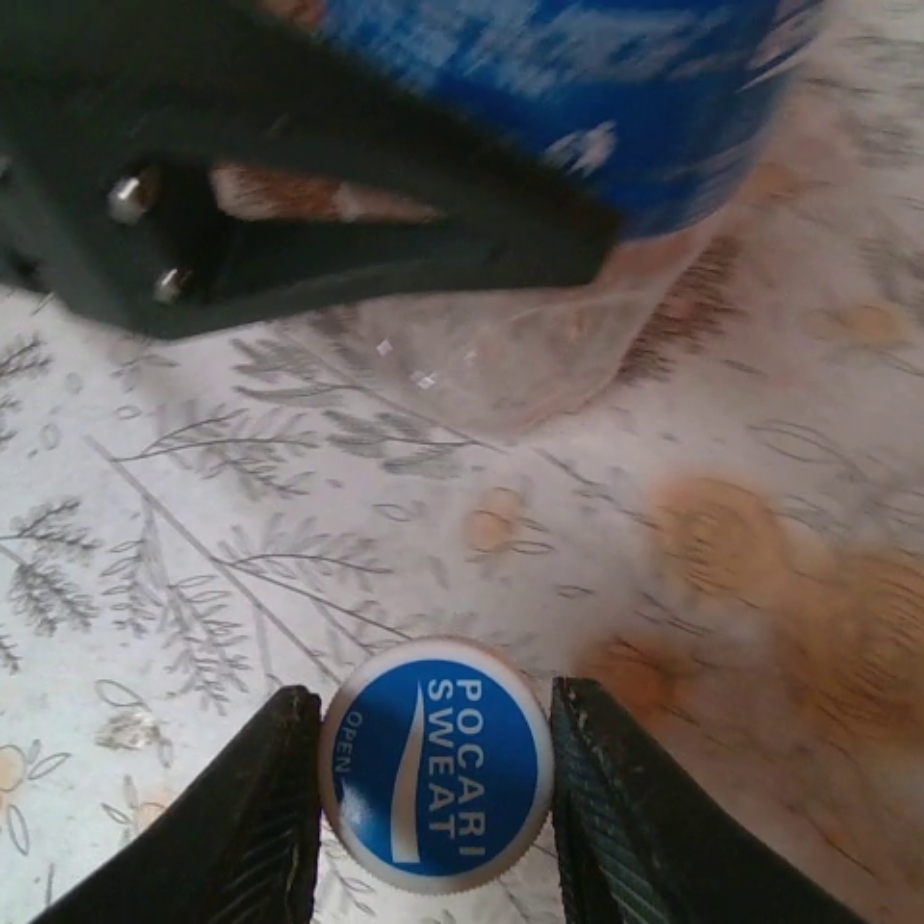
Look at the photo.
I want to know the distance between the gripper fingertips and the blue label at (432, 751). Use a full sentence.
The distance separating the blue label at (432, 751) from the fingertips is 0.7 cm.

